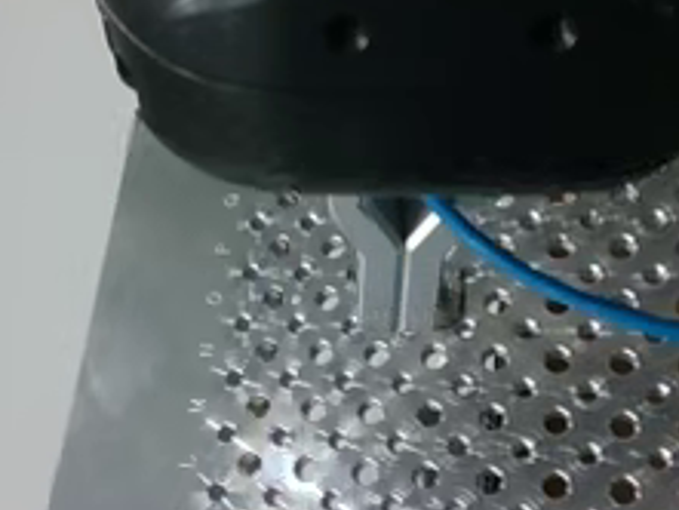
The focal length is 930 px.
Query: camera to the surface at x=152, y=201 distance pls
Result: ~368 mm
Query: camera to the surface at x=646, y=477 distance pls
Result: ~283 mm
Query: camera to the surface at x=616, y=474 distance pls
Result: ~285 mm
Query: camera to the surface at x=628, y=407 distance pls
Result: ~292 mm
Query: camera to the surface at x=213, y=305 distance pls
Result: ~344 mm
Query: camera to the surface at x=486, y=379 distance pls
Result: ~307 mm
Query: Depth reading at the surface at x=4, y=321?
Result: ~368 mm
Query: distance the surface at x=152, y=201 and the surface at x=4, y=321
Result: ~75 mm
